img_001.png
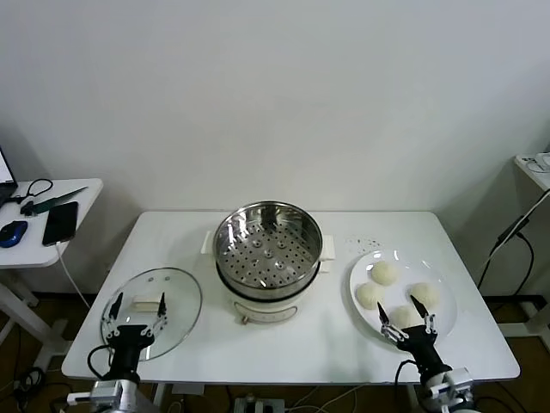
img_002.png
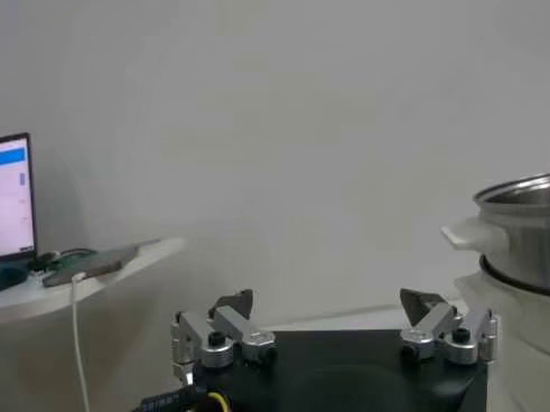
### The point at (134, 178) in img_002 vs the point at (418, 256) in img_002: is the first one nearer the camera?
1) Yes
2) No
2

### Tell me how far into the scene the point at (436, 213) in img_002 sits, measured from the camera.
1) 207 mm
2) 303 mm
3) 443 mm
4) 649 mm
4

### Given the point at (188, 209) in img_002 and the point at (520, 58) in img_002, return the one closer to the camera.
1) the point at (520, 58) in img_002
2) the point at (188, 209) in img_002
1

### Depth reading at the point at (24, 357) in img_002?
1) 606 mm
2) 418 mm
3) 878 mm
3

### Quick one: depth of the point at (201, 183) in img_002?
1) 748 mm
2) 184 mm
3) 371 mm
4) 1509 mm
1

